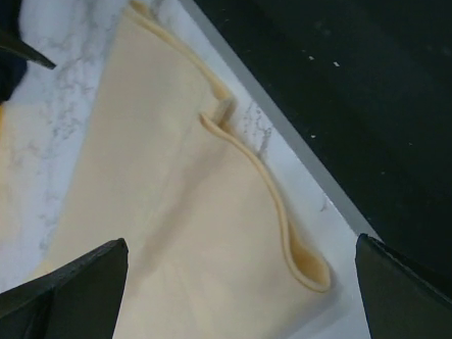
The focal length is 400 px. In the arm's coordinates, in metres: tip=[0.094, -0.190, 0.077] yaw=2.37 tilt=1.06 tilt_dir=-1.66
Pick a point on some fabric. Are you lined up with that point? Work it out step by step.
Fabric: pixel (223, 274)
Where the gripper would land if lowered vertically: (351, 223)
Error right in the image ≈ -0.090 m
Error up in the image ≈ -0.046 m
Image right, in the arm's axes = (cos(yaw), sin(yaw)) = (cos(2.37), sin(2.37)) = (-0.717, 0.697)
Image up, in the arm's axes = (-sin(yaw), cos(yaw)) = (-0.697, -0.717)
Move = error right * image right + error up * image up = -0.090 * (-0.717, 0.697) + (-0.046) * (-0.697, -0.717) = (0.097, -0.030) m
Target = tip + move = (0.094, -0.190) + (0.097, -0.030) = (0.191, -0.220) m
Length of the move = sqrt(0.097^2 + (-0.030)^2) = 0.102 m
Lined up (within 0.02 m)? 0.102 >= 0.02, so no
